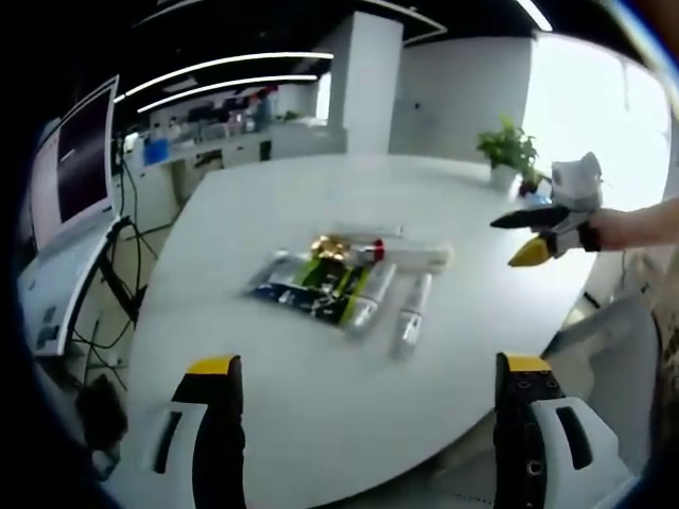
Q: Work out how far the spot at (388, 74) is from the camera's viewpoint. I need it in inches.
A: Maybe 82.3 in.
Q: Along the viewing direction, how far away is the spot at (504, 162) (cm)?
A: 81.6 cm.
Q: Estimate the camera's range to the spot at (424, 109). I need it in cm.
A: The depth is 248.5 cm.
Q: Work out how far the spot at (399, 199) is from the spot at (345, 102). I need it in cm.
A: Straight line: 232.9 cm.
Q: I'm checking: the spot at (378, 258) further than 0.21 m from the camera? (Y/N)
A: Y.
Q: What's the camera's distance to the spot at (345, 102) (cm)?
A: Looks like 216.5 cm.
